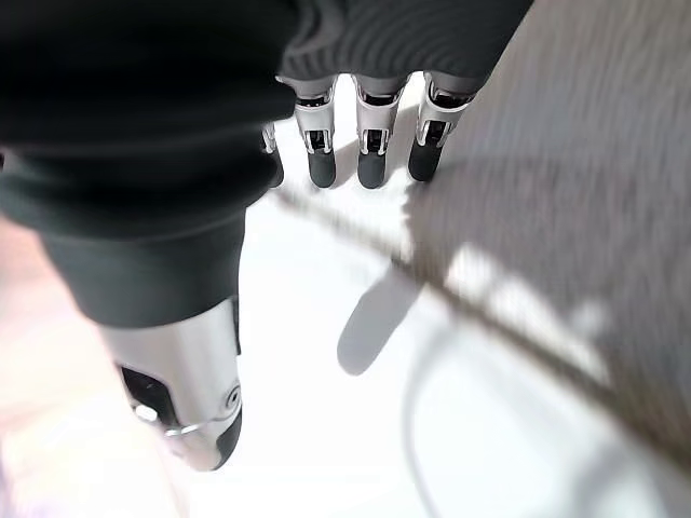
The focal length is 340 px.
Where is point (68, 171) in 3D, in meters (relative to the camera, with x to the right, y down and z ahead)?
(-0.034, -0.013, 0.044)

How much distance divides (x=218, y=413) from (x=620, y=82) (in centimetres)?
18.6

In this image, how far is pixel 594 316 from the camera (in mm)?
125

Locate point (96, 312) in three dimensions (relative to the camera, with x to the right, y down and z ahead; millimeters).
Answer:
(-40, 6, 58)

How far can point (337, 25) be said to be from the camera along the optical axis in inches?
2.36

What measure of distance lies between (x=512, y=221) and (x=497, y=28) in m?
0.093

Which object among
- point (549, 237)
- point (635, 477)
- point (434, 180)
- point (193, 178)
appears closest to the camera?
point (193, 178)

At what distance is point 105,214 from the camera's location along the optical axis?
0.047m

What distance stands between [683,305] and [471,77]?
10.5 cm

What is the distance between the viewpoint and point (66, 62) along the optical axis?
0.038 metres

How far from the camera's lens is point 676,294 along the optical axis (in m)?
0.114

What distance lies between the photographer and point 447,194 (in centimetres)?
16.4

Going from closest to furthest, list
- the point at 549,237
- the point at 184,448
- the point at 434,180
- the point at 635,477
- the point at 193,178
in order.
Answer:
the point at 193,178 → the point at 184,448 → the point at 635,477 → the point at 549,237 → the point at 434,180

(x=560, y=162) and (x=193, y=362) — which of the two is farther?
(x=560, y=162)

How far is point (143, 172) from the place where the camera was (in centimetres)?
4.7

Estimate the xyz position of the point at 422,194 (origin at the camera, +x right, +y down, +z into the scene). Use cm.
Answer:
(4.7, -4.1, 17.1)

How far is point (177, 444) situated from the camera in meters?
0.081

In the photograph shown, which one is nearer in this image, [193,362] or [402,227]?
[193,362]

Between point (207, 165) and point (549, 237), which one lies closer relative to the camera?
point (207, 165)

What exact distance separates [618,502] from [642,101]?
0.144m

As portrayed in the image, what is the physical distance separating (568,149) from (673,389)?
95mm

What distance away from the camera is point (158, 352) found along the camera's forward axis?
0.211 ft

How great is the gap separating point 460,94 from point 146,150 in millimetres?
108
